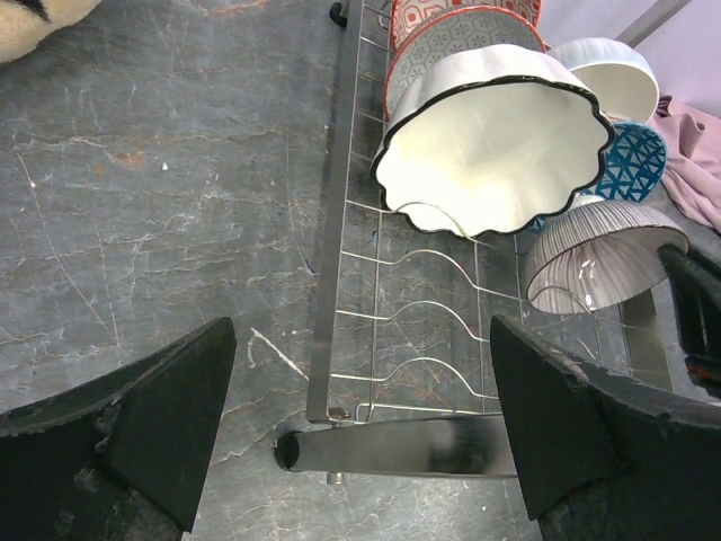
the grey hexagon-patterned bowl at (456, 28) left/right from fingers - right 6 cm
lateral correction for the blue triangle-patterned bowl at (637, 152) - right
